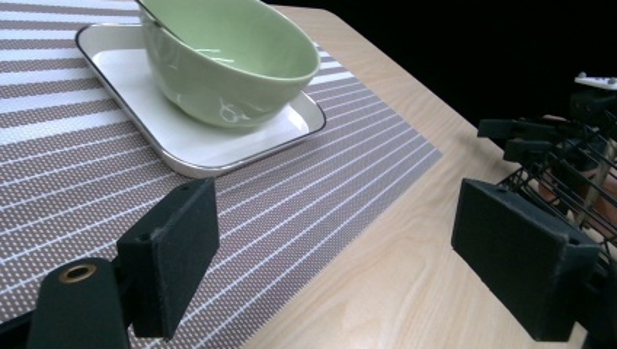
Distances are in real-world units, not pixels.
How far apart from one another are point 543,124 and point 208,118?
15.96 inches

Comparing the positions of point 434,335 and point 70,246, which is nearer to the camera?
point 70,246

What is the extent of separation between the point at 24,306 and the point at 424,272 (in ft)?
0.745

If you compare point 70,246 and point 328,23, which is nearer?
point 70,246

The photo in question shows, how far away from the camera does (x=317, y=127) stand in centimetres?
27.4

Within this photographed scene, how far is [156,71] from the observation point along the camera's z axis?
197 mm

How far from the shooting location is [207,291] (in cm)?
15.8

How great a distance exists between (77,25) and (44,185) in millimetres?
160

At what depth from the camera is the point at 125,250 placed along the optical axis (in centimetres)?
6.2

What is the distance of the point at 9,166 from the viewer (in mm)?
155

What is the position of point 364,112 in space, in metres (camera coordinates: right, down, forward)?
(0.065, -0.072, 0.367)

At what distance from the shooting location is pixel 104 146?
0.186 m

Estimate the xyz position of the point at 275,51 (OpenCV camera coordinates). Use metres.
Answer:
(-0.028, -0.104, 0.265)

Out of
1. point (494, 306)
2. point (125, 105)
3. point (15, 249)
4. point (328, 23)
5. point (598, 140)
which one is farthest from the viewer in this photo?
point (328, 23)

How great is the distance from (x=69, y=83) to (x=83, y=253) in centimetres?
12.5

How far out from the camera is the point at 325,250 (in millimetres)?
207

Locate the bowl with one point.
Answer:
[226,66]

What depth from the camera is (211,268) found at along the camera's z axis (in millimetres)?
166
